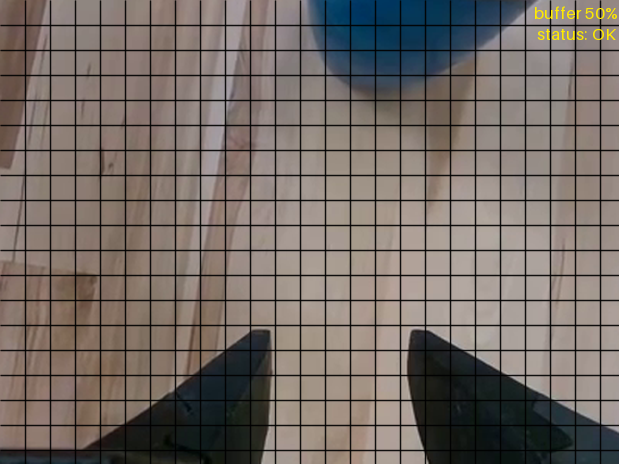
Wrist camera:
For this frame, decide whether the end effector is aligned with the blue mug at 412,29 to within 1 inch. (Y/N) N
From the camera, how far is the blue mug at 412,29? It's about 6.7 inches away.
